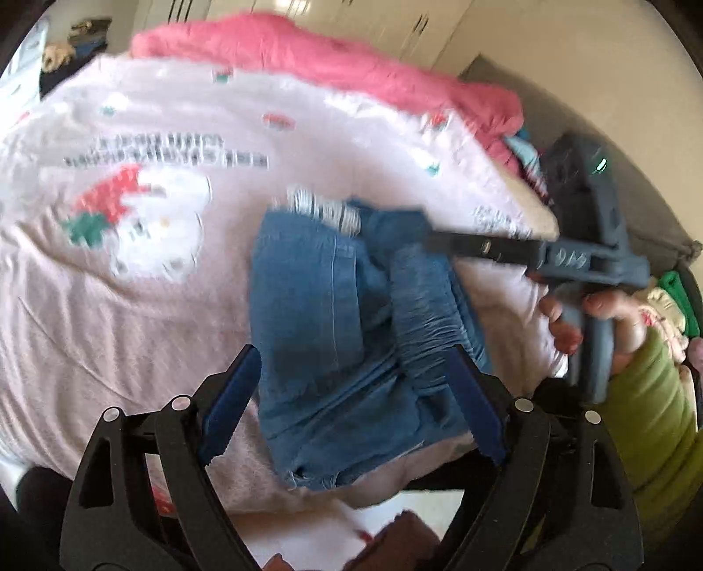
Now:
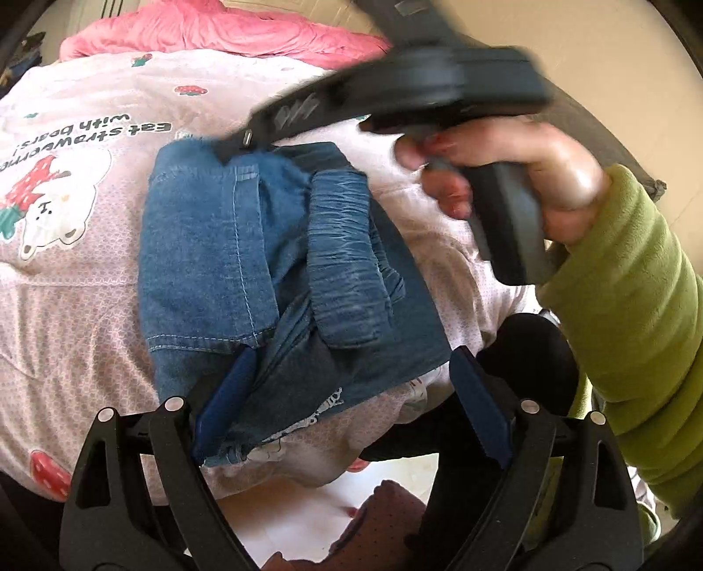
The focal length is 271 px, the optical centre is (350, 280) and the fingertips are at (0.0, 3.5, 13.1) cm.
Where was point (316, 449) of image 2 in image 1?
[385, 479]
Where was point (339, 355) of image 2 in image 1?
[421, 401]
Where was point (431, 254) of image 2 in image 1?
[493, 324]
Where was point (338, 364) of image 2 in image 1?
[421, 409]
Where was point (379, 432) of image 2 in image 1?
[431, 468]
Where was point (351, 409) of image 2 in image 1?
[420, 450]
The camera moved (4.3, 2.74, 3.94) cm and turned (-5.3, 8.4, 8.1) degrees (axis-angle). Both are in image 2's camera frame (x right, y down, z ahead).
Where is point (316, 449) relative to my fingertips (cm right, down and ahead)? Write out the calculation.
Match in image 1: (385, 479)
Lens distortion: too large to triangulate
Estimated depth: about 13.8 cm
Right of the camera: about -2.1 cm
Down from the camera: about 10.1 cm
Offset = (right, down, depth) - fingertips = (-2.1, 10.1, 13.8) - (0.0, 3.5, 13.1) = (-2.1, 6.6, 0.7) cm
Is that point where the fingertips would close? no
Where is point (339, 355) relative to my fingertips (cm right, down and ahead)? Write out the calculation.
Match in image 1: (421, 401)
Lens distortion: too large to triangulate
Estimated depth: about 12.3 cm
Right of the camera = (x - centre x) * depth / focal length = (339 - 350) * 12.3 / 271 = -0.5 cm
Down from the camera = (y - centre y) * depth / focal length = (355 - 280) * 12.3 / 271 = 3.4 cm
Offset = (right, down, depth) - fingertips = (-0.5, 3.4, 12.3) - (0.0, 3.5, 13.1) = (-0.5, -0.1, -0.8) cm
Is that point where the fingertips would close? yes
